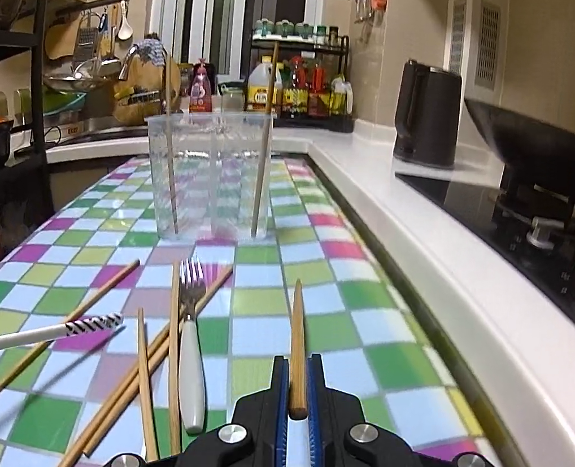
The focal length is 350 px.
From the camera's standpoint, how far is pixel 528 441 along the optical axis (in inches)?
5.35

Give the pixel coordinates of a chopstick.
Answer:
(296, 348)

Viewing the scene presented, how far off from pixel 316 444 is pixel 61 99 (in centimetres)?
151.8

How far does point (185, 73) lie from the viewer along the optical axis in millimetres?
1361

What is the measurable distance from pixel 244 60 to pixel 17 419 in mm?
1594

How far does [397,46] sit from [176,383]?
1.120 metres

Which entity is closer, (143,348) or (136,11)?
(143,348)

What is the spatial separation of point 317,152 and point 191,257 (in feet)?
1.726

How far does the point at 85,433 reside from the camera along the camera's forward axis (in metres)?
0.156

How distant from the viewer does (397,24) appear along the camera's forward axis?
3.053 feet

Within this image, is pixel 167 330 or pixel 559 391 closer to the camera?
pixel 559 391

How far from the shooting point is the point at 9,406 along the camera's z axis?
16.3cm

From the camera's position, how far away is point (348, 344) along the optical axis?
0.255m

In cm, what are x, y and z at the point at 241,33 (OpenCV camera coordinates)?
(-21.3, -93.5, 140.2)

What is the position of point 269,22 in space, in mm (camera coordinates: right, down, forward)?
(-75, -855, 1207)

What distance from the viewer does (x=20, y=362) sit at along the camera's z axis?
19.8cm

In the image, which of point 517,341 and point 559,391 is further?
point 517,341

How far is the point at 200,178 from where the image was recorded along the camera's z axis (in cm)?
40.5
